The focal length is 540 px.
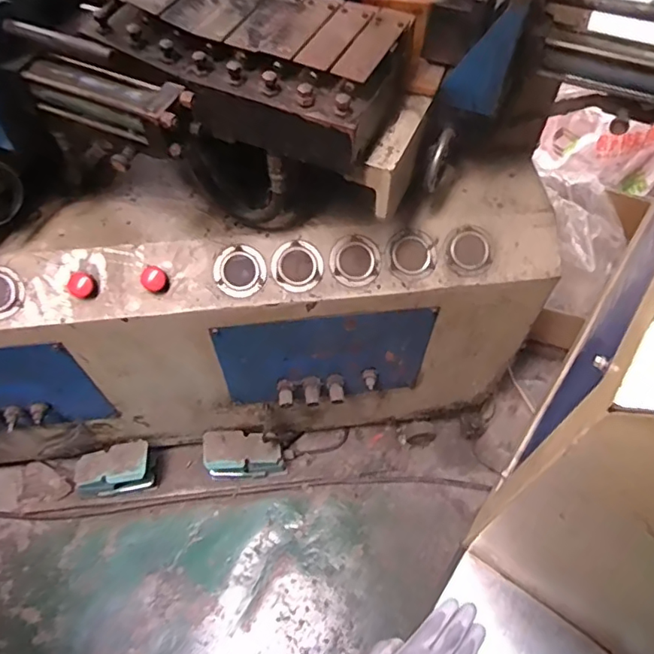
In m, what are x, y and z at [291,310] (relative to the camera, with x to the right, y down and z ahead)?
(-0.063, -0.029, 0.956)

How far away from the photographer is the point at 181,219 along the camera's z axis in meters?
0.955

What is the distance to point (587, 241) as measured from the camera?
1484 millimetres

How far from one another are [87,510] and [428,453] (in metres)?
0.931

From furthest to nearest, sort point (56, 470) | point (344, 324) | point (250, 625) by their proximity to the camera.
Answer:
point (56, 470), point (250, 625), point (344, 324)

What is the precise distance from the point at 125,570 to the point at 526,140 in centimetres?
135.7

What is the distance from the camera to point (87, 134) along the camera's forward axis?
82.7cm

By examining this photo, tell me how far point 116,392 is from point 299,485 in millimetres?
553

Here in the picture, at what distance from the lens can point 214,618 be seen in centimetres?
130.5

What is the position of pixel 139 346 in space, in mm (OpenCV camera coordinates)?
(-347, 37, 999)

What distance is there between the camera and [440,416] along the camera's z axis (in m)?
1.510

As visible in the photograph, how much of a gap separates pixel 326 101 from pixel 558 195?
1.079m

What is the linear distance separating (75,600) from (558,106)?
1504 mm

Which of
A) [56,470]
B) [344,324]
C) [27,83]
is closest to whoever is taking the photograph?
[27,83]

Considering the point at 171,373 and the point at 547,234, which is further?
the point at 171,373

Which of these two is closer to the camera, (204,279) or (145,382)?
(204,279)

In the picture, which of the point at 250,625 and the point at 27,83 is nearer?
the point at 27,83

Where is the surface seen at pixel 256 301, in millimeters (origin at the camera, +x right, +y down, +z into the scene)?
(-122, -45, 935)

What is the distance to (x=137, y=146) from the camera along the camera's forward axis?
721 mm

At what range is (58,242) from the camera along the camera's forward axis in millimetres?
936

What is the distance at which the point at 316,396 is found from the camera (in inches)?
47.14

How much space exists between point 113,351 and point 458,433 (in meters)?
0.978

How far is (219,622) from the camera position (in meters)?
1.299
